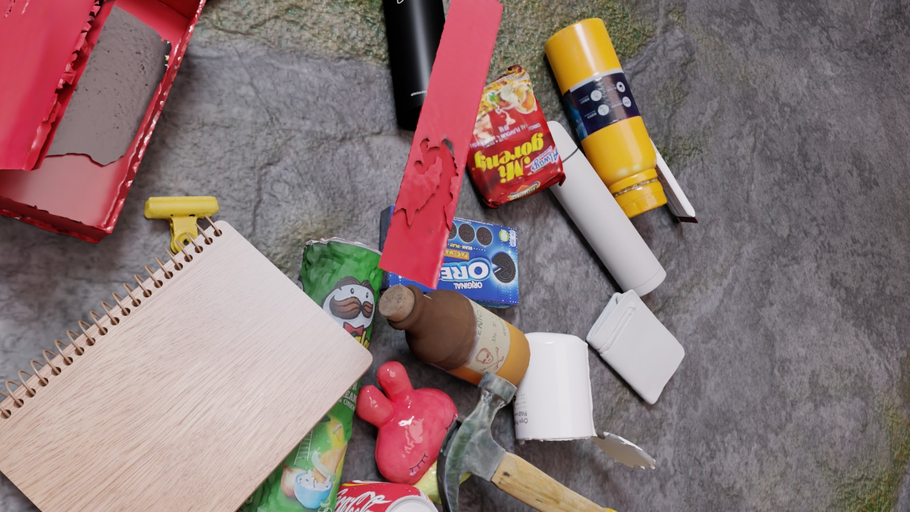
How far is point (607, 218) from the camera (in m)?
0.72
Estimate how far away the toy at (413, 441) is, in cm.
56.8
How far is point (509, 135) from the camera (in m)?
0.67
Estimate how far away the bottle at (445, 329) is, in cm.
57.4
